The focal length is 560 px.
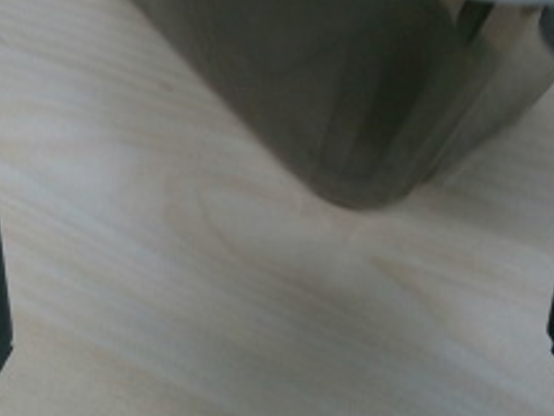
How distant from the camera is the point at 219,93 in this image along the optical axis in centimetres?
23.4

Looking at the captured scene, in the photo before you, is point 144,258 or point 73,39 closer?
point 144,258

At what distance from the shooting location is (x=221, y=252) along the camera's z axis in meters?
0.203

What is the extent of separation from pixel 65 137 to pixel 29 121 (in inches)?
0.69

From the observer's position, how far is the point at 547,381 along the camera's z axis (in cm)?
19.3

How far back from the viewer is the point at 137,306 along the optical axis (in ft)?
0.621

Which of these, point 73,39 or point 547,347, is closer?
point 547,347

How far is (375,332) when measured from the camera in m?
0.195

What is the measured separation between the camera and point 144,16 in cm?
25.7

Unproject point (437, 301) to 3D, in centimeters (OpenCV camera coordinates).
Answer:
(5.6, 3.3, 20.3)

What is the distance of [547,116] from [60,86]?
21.1cm

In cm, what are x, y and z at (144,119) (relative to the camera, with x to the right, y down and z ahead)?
(-5.5, -3.7, 22.8)

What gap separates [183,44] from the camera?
0.770 ft

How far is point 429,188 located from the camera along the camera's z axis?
0.226 meters

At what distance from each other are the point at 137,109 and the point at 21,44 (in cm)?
6.5

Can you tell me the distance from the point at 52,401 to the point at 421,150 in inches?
5.50

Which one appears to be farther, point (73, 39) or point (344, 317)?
point (73, 39)

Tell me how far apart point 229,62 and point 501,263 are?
12.4 centimetres

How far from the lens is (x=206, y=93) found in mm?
238

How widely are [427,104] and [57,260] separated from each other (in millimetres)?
134

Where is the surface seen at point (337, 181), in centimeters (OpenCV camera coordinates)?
(2.1, -1.0, 20.0)
